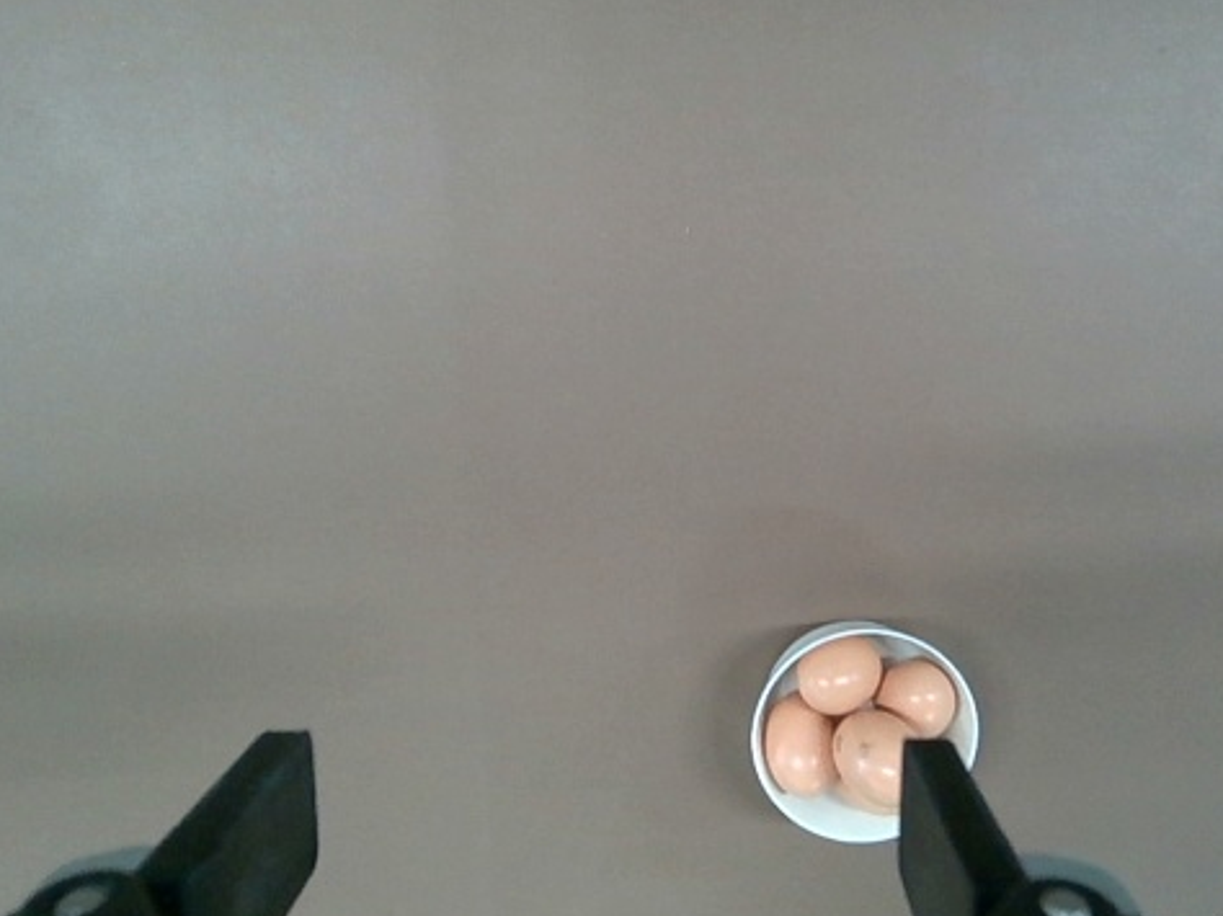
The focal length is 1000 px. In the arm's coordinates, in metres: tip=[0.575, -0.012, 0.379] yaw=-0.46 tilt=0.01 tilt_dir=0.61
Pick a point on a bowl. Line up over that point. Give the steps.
Bowl: at (826, 816)
Going straight down, the gripper lands at: (651, 433)
Error right in the picture ≈ 0.090 m
Error up in the picture ≈ -0.199 m
Picture right, in the arm's axes = (cos(yaw), sin(yaw)) = (cos(-0.46), sin(-0.46)) = (0.896, -0.444)
Picture up, in the arm's axes = (-sin(yaw), cos(yaw)) = (0.444, 0.896)
Move = error right × picture right + error up × picture up = 0.090 × (0.896, -0.444) + (-0.199) × (0.444, 0.896) = (-0.008, -0.218) m
Goal = tip + move = (0.575, -0.012) + (-0.008, -0.218) = (0.567, -0.230) m
Length of the move = √((-0.008)² + (-0.218)²) = 0.218 m
Lined up before moving (within 0.02 m)? 0.218 ≥ 0.02, so no
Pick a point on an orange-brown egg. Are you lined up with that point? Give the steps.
Orange-brown egg: at (793, 734)
Going straight down, the gripper lands at: (651, 433)
Error right in the picture ≈ 0.072 m
Error up in the picture ≈ -0.152 m
Picture right, in the arm's axes = (cos(yaw), sin(yaw)) = (cos(-0.46), sin(-0.46)) = (0.896, -0.444)
Picture up, in the arm's axes = (-sin(yaw), cos(yaw)) = (0.444, 0.896)
Move = error right × picture right + error up × picture up = 0.072 × (0.896, -0.444) + (-0.152) × (0.444, 0.896) = (-0.003, -0.168) m
Goal = tip + move = (0.575, -0.012) + (-0.003, -0.168) = (0.572, -0.180) m
Length of the move = √((-0.003)² + (-0.168)²) = 0.168 m
Lined up (within 0.02 m)? 0.168 ≥ 0.02, so no
